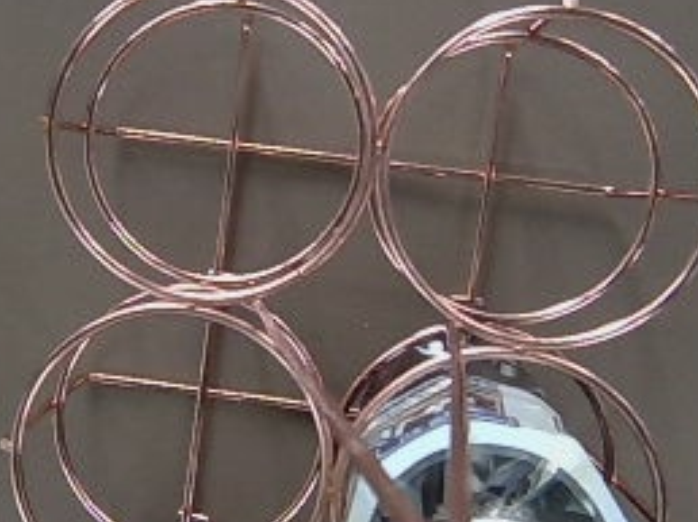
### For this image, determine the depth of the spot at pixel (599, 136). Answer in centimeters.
44.8

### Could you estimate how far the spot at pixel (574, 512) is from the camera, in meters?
0.273

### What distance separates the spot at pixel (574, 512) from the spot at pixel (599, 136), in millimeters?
203

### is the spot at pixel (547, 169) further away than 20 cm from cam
yep

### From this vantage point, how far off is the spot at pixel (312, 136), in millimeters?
444

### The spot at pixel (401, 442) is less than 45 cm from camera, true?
yep

